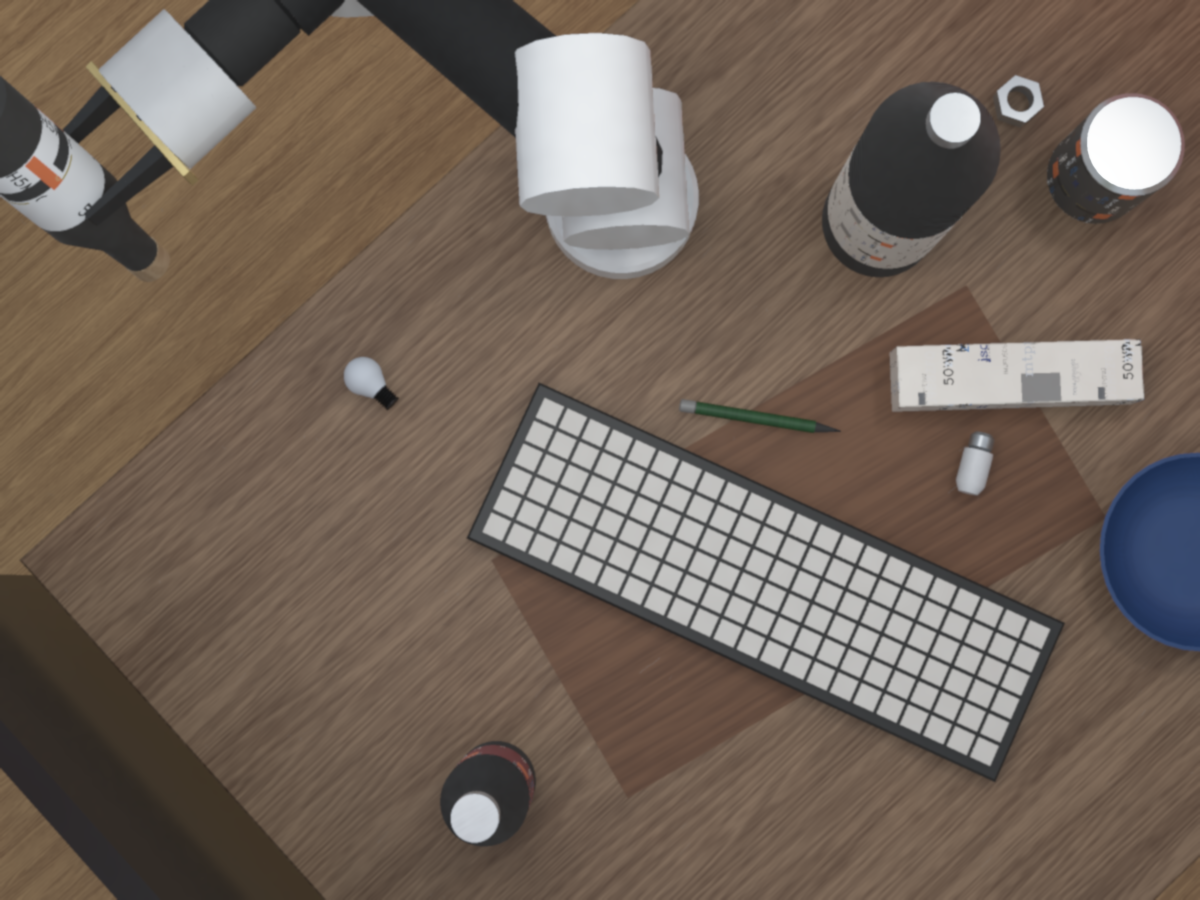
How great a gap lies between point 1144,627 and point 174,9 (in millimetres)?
1493

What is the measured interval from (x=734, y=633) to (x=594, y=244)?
1.010ft

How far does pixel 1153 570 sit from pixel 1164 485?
0.212ft

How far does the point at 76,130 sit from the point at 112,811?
1.525ft

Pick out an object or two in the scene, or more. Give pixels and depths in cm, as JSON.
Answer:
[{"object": "nut", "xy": [1028, 91], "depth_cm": 142.4}]

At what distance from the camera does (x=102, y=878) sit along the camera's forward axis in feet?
3.843

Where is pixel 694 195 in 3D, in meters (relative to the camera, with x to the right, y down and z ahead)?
(0.071, -0.191, 1.395)

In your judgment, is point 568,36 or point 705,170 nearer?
point 568,36

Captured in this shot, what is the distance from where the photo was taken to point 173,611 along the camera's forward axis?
4.615 ft

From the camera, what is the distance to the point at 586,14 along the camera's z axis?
7.606ft

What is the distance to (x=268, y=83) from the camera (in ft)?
7.587

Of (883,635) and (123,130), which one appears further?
(123,130)

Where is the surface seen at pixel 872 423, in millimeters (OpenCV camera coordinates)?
(207, -20, 1416)

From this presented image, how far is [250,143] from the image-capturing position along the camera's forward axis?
230.7cm

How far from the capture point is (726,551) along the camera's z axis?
4.567 ft

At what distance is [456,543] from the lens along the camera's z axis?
4.626 feet

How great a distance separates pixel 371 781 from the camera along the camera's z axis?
4.582ft

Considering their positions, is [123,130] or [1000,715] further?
[123,130]
